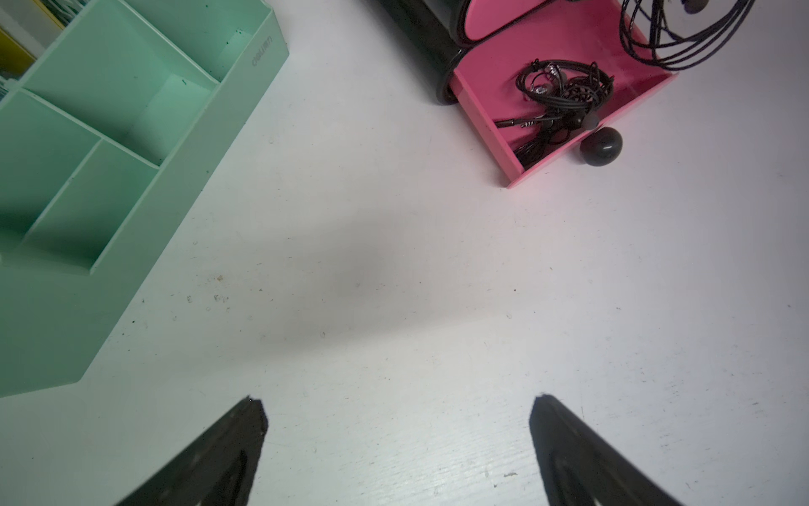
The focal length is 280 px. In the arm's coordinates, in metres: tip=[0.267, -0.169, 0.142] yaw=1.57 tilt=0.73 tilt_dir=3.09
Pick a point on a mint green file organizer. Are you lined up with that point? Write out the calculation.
Mint green file organizer: at (124, 113)
Going straight down, the gripper lands at: (392, 364)
Offset right in the picture: about -0.214 m
Offset up in the picture: about 0.183 m
Picture right, in the arm's axes = (cos(yaw), sin(yaw)) = (cos(1.57), sin(1.57)) = (0.001, 1.000)
Picture up, in the arm's axes = (-sin(yaw), cos(yaw)) = (-1.000, 0.001)
Move = offset right * picture right + offset up * picture up = -0.214 * (0.001, 1.000) + 0.183 * (-1.000, 0.001) = (-0.183, -0.214) m
Goal = tip + move = (0.267, -0.169) + (-0.183, -0.214) = (0.084, -0.383) m
Distance to move = sqrt((-0.183)^2 + (-0.214)^2) = 0.282 m
Lined up (within 0.02 m)? 0.282 >= 0.02, so no
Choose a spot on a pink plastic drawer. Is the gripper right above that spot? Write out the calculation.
Pink plastic drawer: at (571, 30)
Going straight down, the gripper lands at: (392, 364)
Offset right in the picture: about 0.181 m
Offset up in the picture: about 0.297 m
Picture right, in the arm's axes = (cos(yaw), sin(yaw)) = (cos(1.57), sin(1.57)) = (0.001, 1.000)
Picture up, in the arm's axes = (-sin(yaw), cos(yaw)) = (-1.000, 0.001)
Move = offset right * picture right + offset up * picture up = 0.181 * (0.001, 1.000) + 0.297 * (-1.000, 0.001) = (-0.297, 0.181) m
Goal = tip + move = (0.267, -0.169) + (-0.297, 0.181) = (-0.030, 0.012) m
Distance to move = sqrt((-0.297)^2 + 0.181^2) = 0.348 m
Lined up (within 0.02 m)? 0.348 >= 0.02, so no
